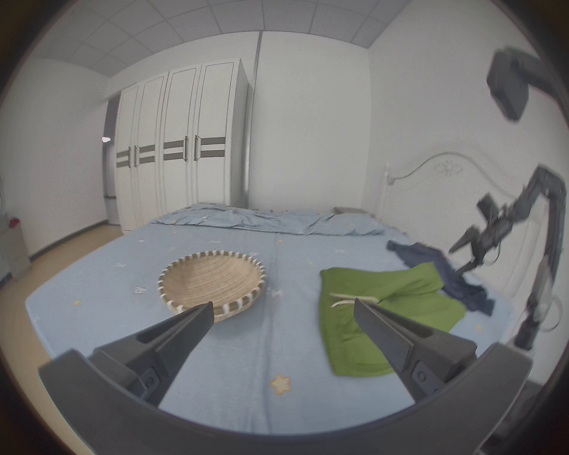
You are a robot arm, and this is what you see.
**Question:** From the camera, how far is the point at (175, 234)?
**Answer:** 74.9 centimeters or so.

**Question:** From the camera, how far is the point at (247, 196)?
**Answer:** 188.2 centimeters or so.

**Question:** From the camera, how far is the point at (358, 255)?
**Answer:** 68.6 centimeters or so.

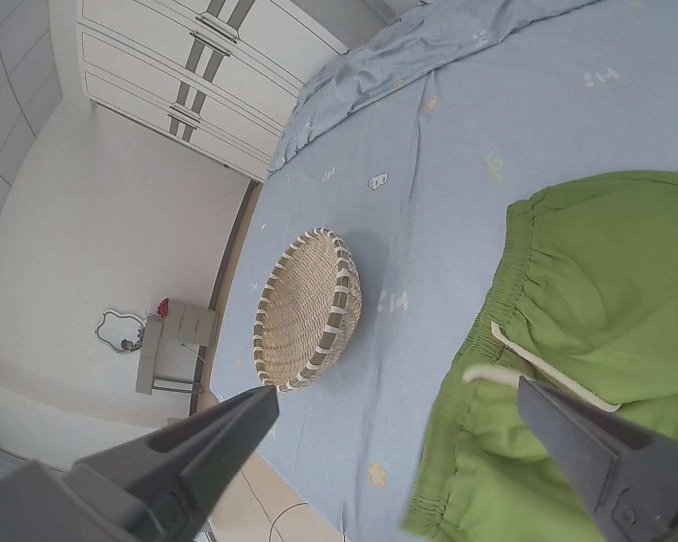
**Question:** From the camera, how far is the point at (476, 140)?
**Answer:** 32.2 centimeters or so.

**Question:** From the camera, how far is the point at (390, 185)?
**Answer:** 44.7 centimeters or so.

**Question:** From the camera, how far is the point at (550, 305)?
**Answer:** 18.1 centimeters or so.

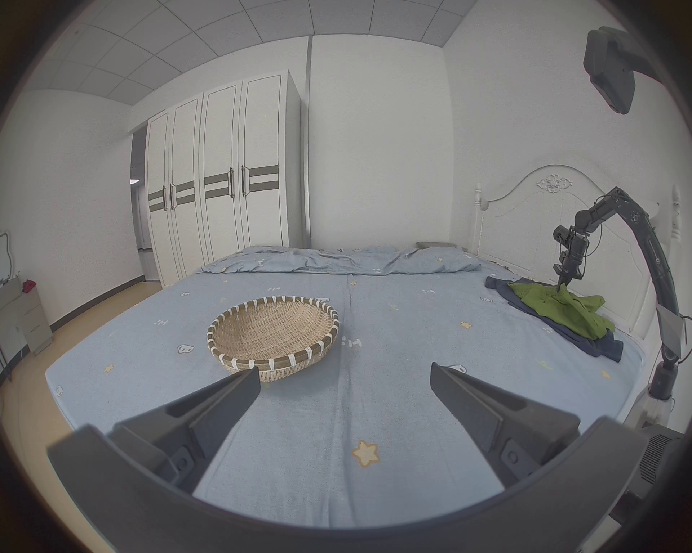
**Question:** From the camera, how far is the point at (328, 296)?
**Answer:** 66.2 centimeters or so.

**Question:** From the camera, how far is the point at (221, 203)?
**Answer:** 129.5 centimeters or so.

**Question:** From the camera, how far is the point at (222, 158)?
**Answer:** 117.4 centimeters or so.

